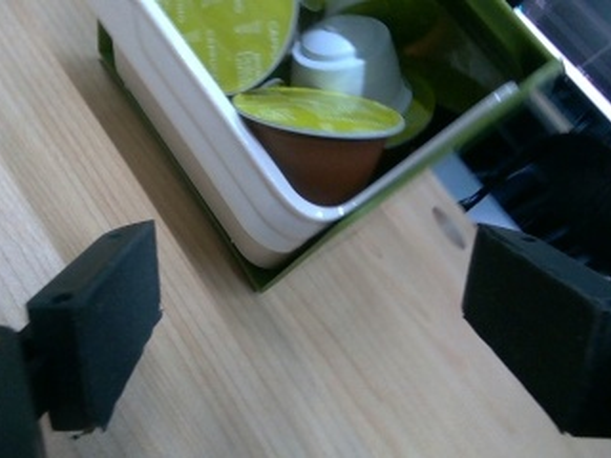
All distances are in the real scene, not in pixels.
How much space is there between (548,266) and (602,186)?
0.944 m

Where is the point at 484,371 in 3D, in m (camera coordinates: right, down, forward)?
(0.119, 0.096, 0.289)

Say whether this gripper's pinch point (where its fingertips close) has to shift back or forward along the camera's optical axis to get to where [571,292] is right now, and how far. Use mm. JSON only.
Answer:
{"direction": "back", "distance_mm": 40}

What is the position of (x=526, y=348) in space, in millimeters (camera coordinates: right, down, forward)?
(42, 23, 83)

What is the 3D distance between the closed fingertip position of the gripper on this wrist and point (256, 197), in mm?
21

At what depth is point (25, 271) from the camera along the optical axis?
4.52 inches

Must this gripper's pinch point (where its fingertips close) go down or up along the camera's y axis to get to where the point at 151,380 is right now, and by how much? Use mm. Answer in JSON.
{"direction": "down", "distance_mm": 40}

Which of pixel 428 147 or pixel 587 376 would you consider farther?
pixel 428 147

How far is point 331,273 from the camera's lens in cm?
22.7

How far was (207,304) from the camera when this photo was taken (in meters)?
0.156

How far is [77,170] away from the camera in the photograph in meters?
0.148

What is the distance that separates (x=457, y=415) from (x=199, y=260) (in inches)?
6.65

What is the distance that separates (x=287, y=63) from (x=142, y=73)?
0.161 ft

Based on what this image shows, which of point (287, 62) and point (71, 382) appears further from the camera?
point (287, 62)

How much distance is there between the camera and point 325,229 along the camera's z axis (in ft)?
0.416

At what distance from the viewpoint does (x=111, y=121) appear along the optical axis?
0.175m

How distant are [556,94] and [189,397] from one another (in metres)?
1.788

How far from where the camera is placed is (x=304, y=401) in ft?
0.535

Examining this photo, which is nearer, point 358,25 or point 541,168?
point 358,25

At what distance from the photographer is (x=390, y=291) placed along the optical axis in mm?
262

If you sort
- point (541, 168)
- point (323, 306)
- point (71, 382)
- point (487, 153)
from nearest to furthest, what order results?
1. point (71, 382)
2. point (323, 306)
3. point (541, 168)
4. point (487, 153)

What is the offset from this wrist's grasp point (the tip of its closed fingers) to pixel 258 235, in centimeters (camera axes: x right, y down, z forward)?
(-1.4, -0.4, 1.3)

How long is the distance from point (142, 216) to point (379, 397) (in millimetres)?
134

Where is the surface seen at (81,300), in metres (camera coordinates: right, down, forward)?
(-0.035, 0.011, 0.062)

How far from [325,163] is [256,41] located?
0.157 feet

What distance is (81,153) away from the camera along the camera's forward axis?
153 mm

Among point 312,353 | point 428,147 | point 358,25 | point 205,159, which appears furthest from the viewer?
point 312,353
